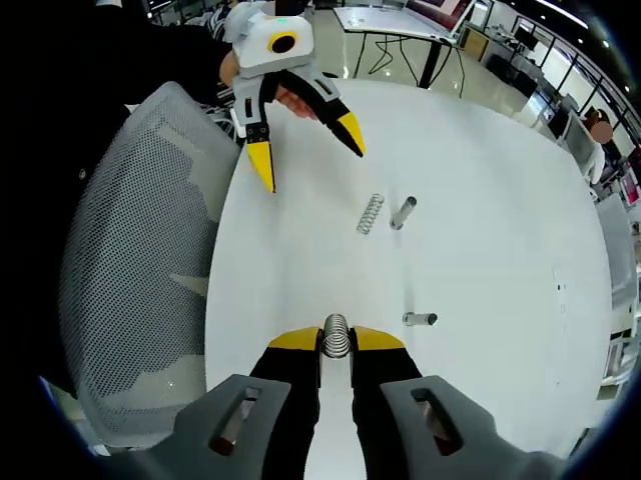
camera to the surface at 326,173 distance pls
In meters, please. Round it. It's 0.28 m away.
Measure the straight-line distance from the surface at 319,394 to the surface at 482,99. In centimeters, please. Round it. Just about 234 cm.
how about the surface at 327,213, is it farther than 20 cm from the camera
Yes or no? Yes
